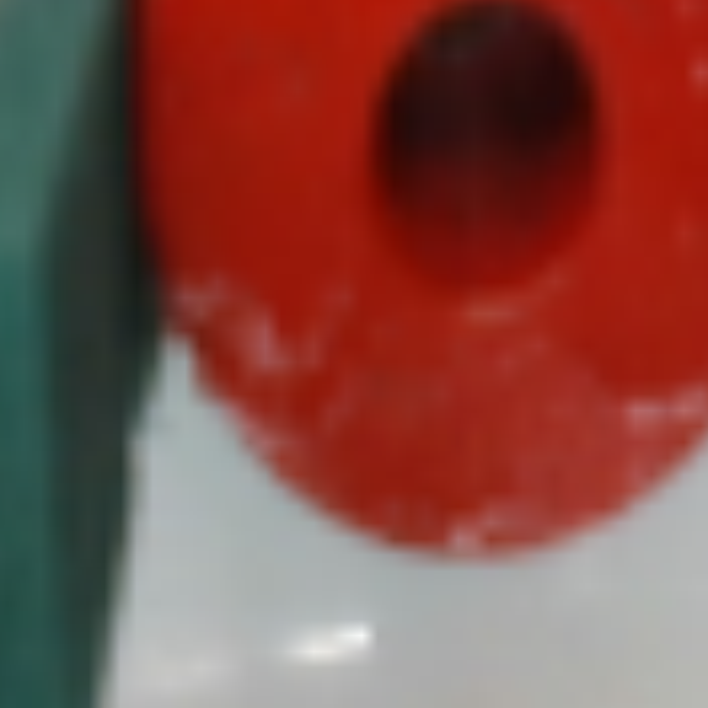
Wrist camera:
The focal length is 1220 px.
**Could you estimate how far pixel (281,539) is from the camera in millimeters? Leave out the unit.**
344

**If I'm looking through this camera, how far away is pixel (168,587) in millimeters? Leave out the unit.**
347

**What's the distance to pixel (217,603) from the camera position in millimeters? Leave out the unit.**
351

